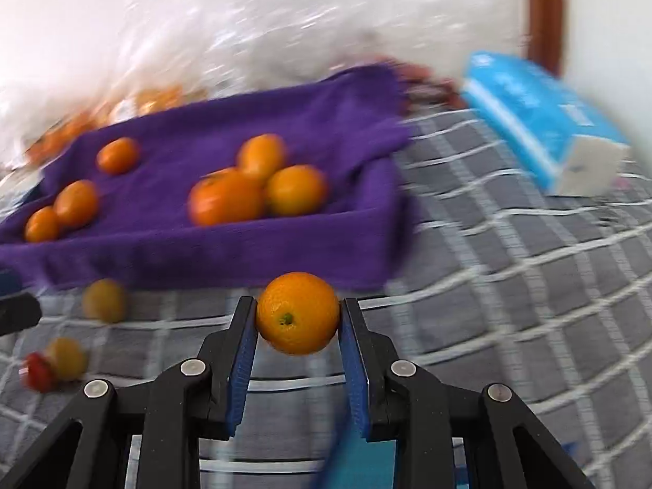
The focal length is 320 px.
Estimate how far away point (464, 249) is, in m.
0.159
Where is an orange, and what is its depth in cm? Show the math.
Position in the image: (299, 307)
Opposite edges: (257, 313), (339, 313)
Apparent span = 339 - 257 = 82 px
True span ≈ 2.8 cm
Distance = focal length · true span / apparent span = 320 · 2.8 / 82 = 10.9 cm
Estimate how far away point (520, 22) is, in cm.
36.3
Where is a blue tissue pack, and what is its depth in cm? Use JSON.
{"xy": [561, 145], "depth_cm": 16.0}
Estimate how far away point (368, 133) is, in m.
0.203
